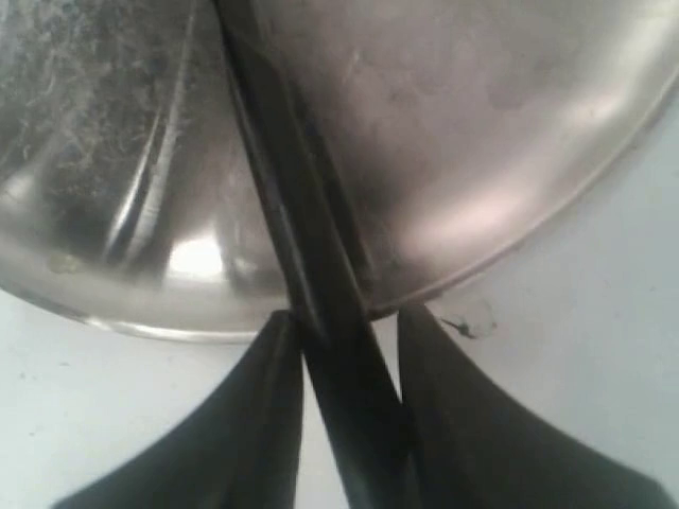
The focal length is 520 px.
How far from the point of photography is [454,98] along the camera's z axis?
0.469ft

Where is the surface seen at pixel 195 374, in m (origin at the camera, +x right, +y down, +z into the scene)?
(-0.046, 0.047, 0.169)

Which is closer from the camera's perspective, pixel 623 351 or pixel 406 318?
pixel 406 318

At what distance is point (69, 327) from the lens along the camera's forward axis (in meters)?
0.17

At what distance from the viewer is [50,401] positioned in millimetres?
173

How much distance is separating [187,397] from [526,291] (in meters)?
0.11

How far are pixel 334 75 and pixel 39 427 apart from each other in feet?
0.48

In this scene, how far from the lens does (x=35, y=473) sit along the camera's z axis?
0.17m

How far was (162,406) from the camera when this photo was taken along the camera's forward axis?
0.556ft

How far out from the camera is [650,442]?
15.1 cm

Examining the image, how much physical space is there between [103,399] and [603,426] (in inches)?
6.06

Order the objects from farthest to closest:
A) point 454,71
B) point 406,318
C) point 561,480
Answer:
1. point 454,71
2. point 406,318
3. point 561,480

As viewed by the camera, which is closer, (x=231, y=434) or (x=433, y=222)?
(x=231, y=434)

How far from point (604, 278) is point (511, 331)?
0.100 feet

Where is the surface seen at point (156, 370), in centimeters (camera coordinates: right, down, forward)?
(-5.9, 4.6, 17.0)

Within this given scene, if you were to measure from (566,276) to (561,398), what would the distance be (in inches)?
1.39

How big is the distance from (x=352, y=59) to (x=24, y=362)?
14.3cm

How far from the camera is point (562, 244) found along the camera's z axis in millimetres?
153

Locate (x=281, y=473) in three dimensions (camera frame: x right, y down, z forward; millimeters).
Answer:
(-10, 42, 91)

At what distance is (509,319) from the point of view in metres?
0.15

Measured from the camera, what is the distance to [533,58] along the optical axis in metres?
0.14

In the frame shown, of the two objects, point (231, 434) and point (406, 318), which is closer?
point (231, 434)

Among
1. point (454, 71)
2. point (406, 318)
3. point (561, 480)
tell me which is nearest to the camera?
point (561, 480)
